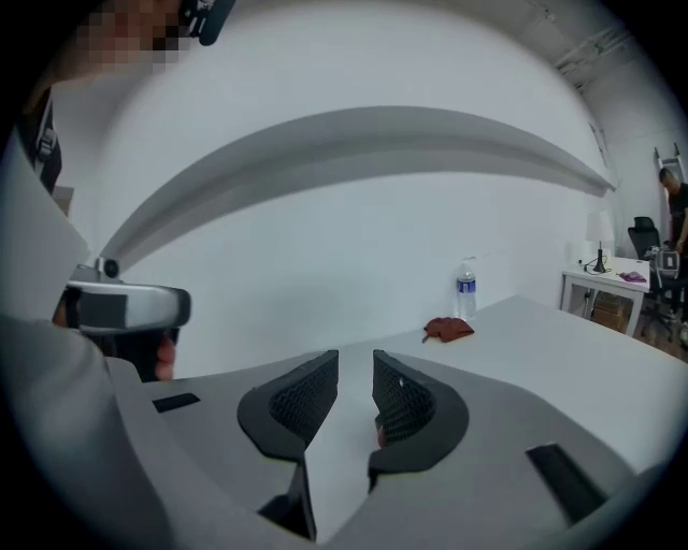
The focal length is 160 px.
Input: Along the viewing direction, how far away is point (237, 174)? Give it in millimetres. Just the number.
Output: 464
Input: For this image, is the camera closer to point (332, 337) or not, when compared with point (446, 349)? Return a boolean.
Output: false
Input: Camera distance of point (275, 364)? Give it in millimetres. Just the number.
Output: 524
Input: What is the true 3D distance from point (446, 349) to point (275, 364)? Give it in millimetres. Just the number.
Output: 576
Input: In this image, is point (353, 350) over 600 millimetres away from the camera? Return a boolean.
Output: false
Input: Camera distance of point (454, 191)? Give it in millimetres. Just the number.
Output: 488
